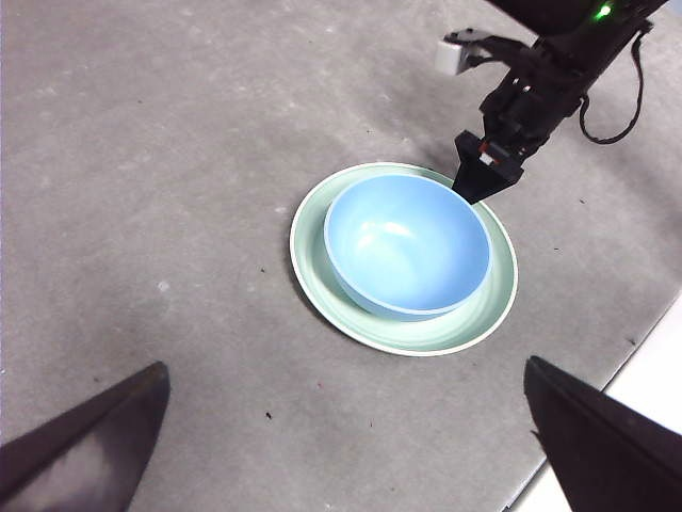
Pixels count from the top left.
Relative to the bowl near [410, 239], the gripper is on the left.
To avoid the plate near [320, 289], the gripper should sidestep right.
